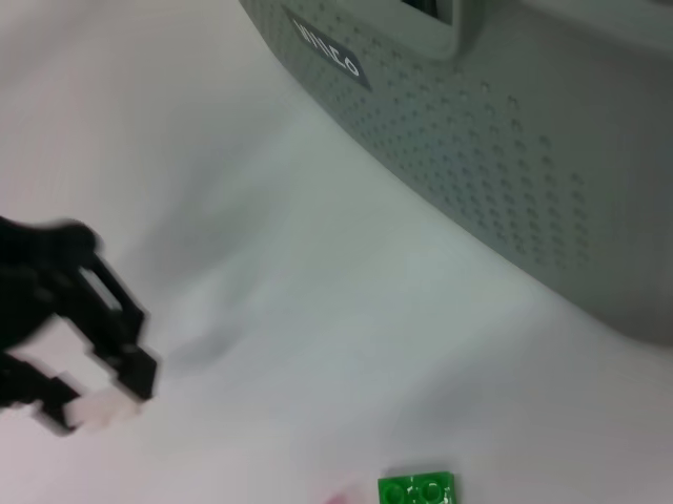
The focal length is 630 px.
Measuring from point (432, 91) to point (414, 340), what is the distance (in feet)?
0.442

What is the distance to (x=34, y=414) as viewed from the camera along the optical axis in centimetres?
37.2

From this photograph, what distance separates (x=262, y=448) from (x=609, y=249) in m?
0.191

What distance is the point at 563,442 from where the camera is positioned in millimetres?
265

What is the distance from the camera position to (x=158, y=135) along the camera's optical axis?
43.4 cm

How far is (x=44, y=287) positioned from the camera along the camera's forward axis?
0.787ft

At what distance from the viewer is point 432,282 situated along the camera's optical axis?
0.315 meters

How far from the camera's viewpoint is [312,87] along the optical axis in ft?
1.158

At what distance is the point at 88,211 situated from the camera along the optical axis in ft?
1.402

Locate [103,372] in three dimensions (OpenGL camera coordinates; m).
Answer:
(-0.137, -0.067, -0.366)

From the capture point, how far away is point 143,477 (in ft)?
1.081

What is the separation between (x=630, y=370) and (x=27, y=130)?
17.55 inches

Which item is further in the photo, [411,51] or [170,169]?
[170,169]

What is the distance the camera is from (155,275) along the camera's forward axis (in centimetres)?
38.3

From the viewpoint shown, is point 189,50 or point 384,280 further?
point 189,50

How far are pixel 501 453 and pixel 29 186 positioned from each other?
37.2cm

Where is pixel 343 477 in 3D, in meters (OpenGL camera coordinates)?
(0.000, -0.102, -0.292)

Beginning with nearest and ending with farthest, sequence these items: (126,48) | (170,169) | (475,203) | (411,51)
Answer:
(411,51) → (475,203) → (170,169) → (126,48)

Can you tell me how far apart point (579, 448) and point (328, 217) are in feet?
0.563

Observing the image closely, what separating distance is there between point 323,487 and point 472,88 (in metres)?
0.194

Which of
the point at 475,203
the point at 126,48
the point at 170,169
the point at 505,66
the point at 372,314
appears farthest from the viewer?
the point at 126,48

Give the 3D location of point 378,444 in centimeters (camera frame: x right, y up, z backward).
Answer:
(1.6, -8.7, -29.2)
